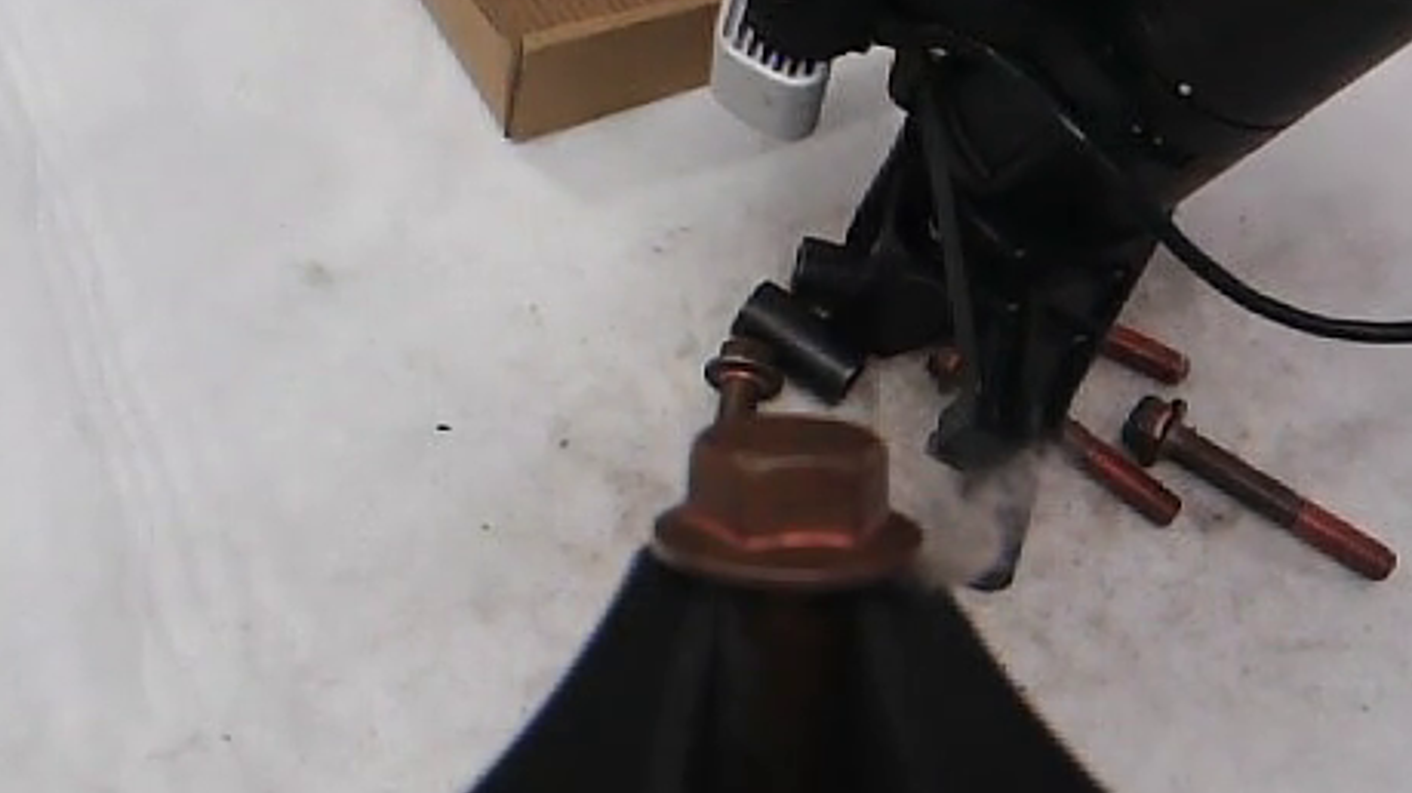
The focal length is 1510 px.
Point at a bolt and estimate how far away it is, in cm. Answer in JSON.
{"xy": [1155, 431], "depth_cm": 39.3}
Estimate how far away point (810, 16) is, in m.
0.290
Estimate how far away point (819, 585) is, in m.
0.107
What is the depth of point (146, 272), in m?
0.378
